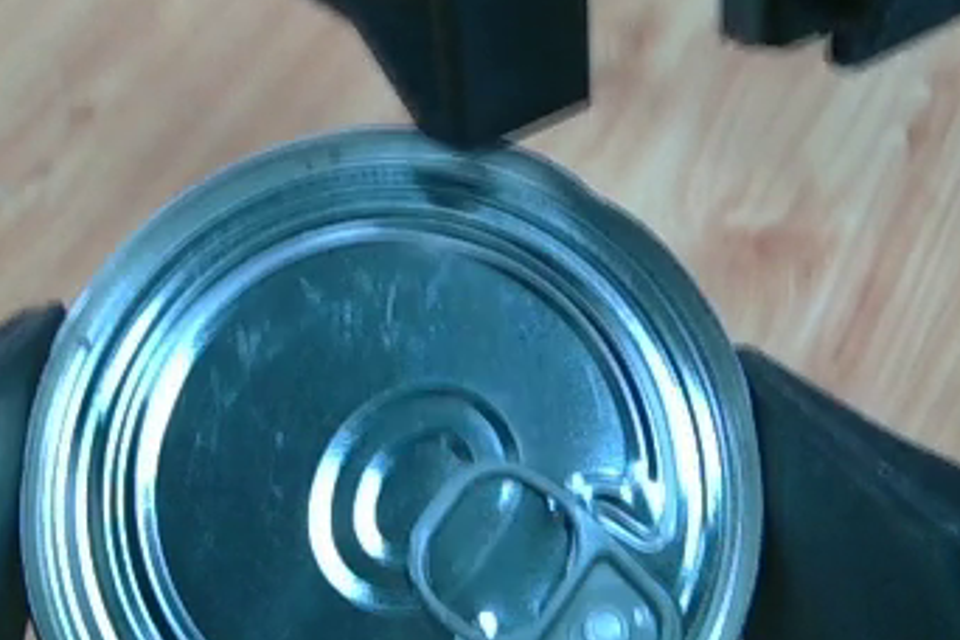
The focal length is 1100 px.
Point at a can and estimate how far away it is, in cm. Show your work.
Position in the image: (394, 472)
Endpoints: (23, 503), (759, 503)
Span in pixels = 759 − 23 = 736 px
Real span ≈ 8.1 cm
Depth = focal length × real span / span in pixels = 1100 × 8.1 / 736 = 12.1 cm
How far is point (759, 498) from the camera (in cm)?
12.2
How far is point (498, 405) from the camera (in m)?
0.12
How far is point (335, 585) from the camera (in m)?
0.12
